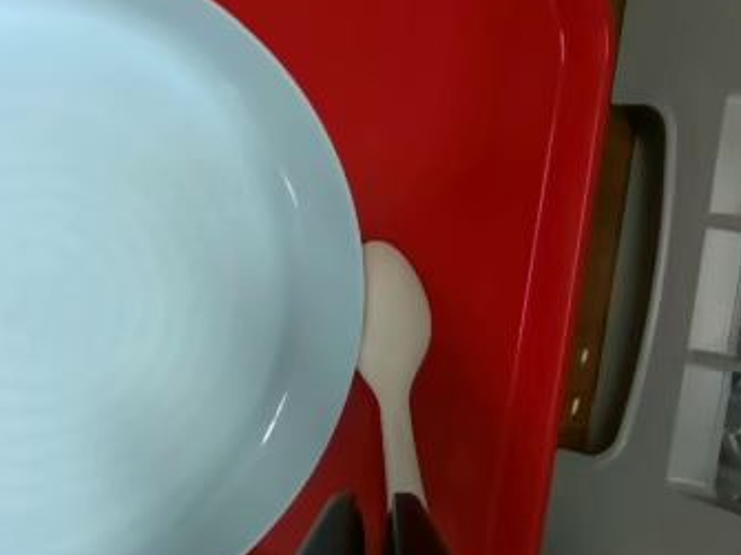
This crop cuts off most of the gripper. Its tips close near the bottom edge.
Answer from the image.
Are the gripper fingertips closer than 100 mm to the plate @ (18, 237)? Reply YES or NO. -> NO
